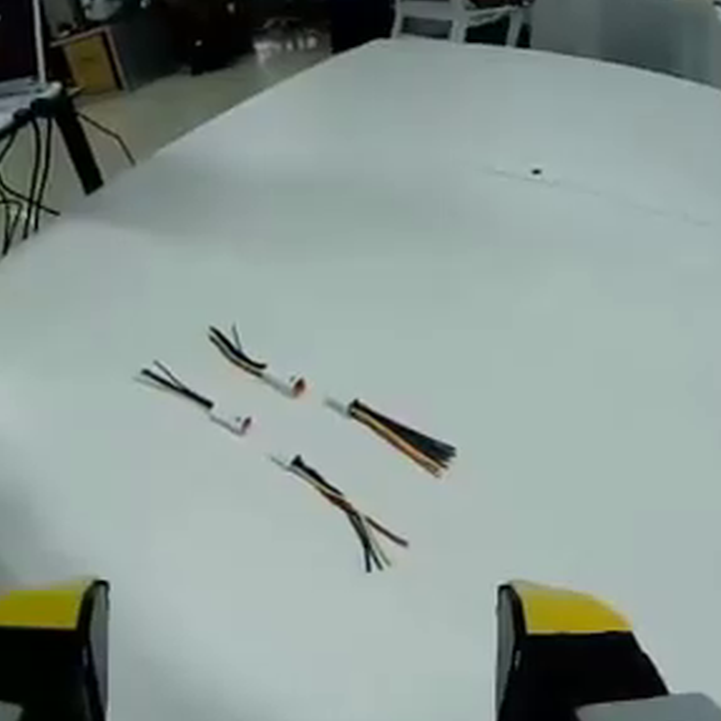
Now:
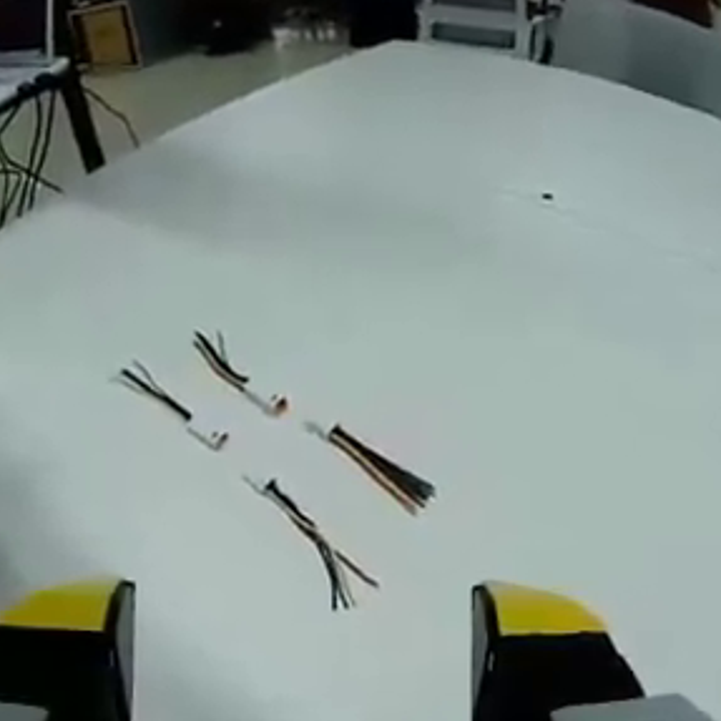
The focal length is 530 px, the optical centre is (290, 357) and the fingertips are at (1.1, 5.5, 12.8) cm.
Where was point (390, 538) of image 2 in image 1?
[417, 500]
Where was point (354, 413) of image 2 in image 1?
[372, 391]
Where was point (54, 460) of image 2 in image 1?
[79, 461]
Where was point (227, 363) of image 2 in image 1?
[243, 352]
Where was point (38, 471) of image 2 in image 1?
[64, 472]
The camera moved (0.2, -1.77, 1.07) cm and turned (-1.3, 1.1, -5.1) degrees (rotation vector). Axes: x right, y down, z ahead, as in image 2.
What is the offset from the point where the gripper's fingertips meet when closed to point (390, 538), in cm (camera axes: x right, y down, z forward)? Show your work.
In image 1: (417, 500)
Lens distortion: too large to triangulate
Depth by eye ≈ 24.4 cm
Right of the camera ≈ 4.9 cm
Down from the camera ≈ 8.8 cm
From the fingertips = (right, down, depth) − fingertips = (4.9, 8.8, 24.4) − (1.1, 5.5, 12.8) = (3.8, 3.3, 11.6) cm
Between the fingers? no
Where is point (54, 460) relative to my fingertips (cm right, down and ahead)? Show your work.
In image 1: (79, 461)
Lens distortion: too large to triangulate
Depth by eye ≈ 29.9 cm
Right of the camera ≈ -14.6 cm
Down from the camera ≈ 6.4 cm
From the fingertips = (right, down, depth) − fingertips = (-14.6, 6.4, 29.9) − (1.1, 5.5, 12.8) = (-15.7, 0.9, 17.1) cm
Between the fingers? no
